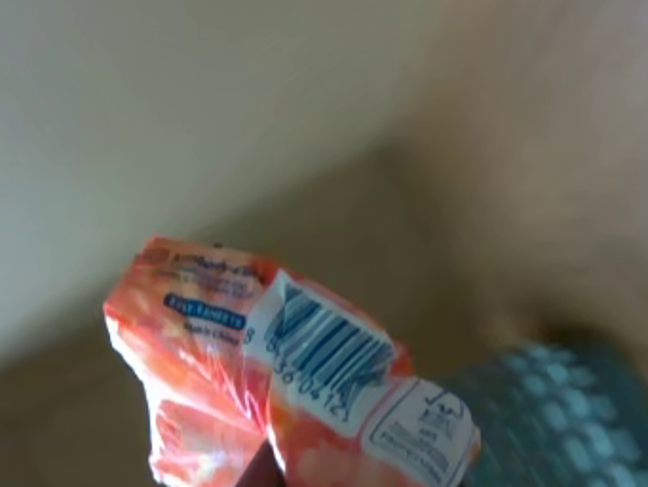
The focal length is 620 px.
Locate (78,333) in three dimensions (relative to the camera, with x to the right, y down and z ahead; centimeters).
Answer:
(-33.8, 12.5, 87.4)

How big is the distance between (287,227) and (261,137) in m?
0.28

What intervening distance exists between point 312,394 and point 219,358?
0.02 meters

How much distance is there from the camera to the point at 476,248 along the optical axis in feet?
2.50

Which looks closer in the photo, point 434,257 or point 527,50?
point 527,50

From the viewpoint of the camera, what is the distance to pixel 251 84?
474 millimetres

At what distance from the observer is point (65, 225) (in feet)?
1.80

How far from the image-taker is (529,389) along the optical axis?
1.611ft

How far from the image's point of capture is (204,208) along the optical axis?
0.70m

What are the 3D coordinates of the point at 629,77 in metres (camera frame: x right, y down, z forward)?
(0.176, -0.096, 0.343)

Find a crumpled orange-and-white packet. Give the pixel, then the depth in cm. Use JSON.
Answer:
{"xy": [299, 400], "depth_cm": 8.2}

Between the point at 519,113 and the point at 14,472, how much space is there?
31.37 inches

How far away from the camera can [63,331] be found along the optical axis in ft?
2.82

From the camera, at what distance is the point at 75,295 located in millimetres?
763

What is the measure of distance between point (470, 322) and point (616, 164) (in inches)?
18.85

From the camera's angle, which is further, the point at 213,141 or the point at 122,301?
the point at 213,141

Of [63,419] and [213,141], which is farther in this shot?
[63,419]

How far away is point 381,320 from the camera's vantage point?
848 mm
